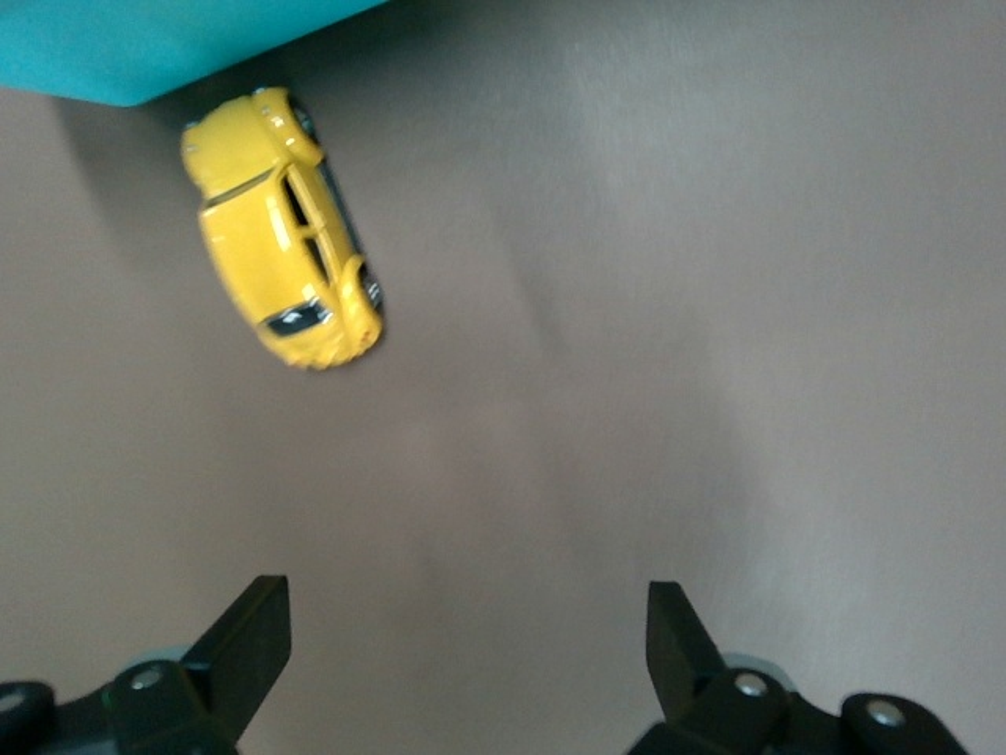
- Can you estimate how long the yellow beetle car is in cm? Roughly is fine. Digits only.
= 10
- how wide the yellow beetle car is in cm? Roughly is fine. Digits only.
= 5
